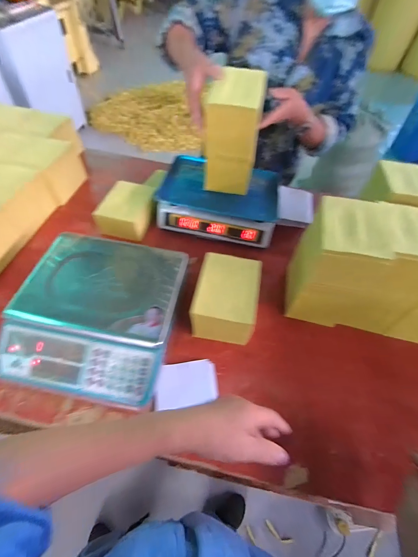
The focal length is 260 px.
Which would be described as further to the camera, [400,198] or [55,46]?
[55,46]

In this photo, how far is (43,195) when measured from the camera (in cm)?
73.1

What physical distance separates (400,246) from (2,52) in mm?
2568

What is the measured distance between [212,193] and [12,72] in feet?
6.957

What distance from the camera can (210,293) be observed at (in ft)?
1.654

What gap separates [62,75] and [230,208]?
242.1 centimetres

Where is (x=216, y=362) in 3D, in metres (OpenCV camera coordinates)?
(0.016, 0.178, 0.538)

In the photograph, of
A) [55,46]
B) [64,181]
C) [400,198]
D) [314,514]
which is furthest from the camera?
[55,46]

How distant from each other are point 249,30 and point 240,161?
1.314 feet

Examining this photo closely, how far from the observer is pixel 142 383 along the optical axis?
0.454m

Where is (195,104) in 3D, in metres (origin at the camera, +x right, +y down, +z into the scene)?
(-0.034, -0.421, 0.656)

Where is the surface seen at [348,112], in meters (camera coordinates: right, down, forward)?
(0.433, -0.512, 0.840)

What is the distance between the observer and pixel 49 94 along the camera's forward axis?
2147 millimetres

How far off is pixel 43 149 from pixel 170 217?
0.463 meters

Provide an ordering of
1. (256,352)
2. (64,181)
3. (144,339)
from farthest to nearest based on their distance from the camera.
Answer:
(64,181) → (256,352) → (144,339)

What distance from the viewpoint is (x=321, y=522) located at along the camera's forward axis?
40.08 inches

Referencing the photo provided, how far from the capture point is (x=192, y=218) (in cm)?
71.6

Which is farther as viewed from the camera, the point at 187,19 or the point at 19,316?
the point at 187,19

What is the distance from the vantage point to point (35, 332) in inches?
18.43

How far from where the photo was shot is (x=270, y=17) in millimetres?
745

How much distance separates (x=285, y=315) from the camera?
62.5 centimetres

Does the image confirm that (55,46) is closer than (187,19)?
No

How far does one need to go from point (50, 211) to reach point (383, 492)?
0.992 m
